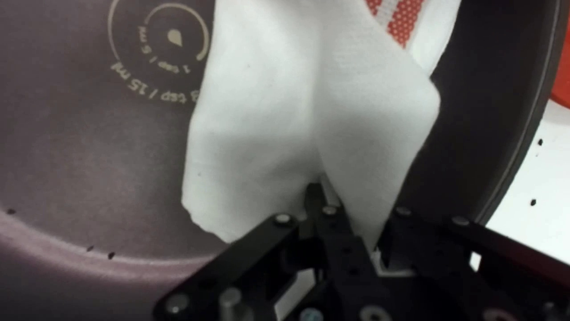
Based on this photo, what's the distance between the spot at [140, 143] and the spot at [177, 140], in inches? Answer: Around 0.7 in, point to point.
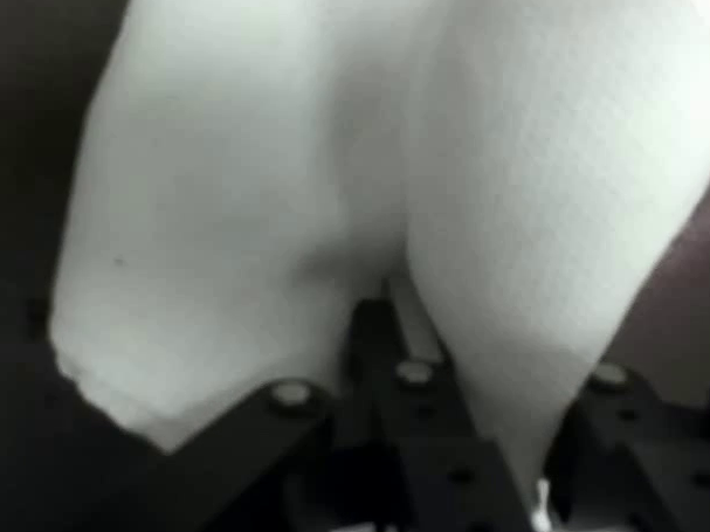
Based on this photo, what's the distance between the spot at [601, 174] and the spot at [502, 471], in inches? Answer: Around 1.8 in, point to point.
